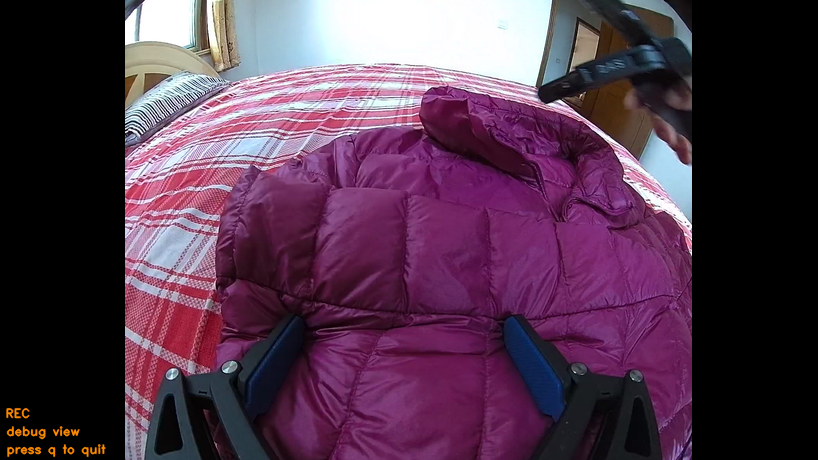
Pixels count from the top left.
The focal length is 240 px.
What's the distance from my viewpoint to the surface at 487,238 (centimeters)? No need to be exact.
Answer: 12 centimeters.
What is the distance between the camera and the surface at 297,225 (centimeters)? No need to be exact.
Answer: 10 centimeters.
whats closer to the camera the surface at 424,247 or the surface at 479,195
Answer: The surface at 424,247.
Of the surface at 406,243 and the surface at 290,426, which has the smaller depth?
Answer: The surface at 290,426.
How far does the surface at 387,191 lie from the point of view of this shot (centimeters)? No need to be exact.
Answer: 13 centimeters.
